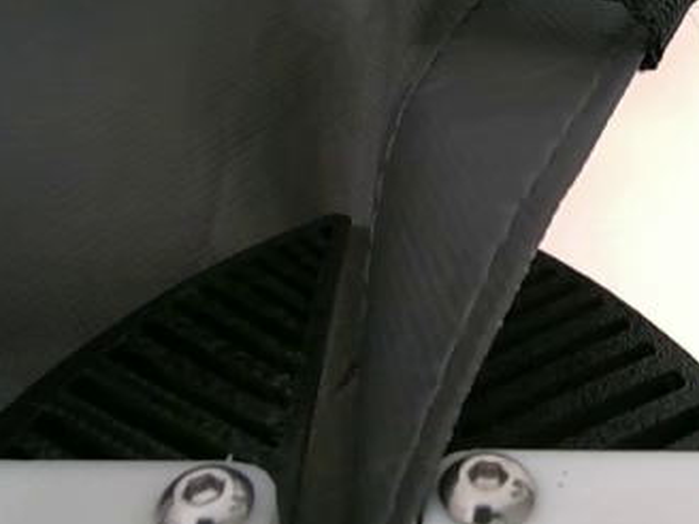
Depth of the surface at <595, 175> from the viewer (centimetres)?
about 46 cm
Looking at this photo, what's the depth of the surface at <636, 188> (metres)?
about 0.47 m
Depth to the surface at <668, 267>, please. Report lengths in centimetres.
about 49 cm
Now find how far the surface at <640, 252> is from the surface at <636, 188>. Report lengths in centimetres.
about 4 cm
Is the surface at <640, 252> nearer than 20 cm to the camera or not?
no
